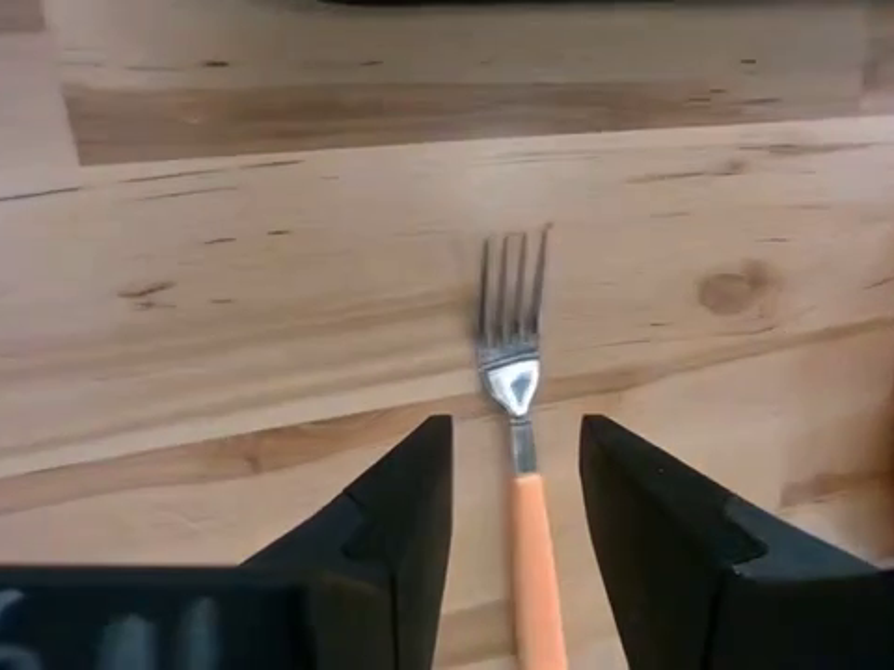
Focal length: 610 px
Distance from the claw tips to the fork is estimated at 11.4 cm.
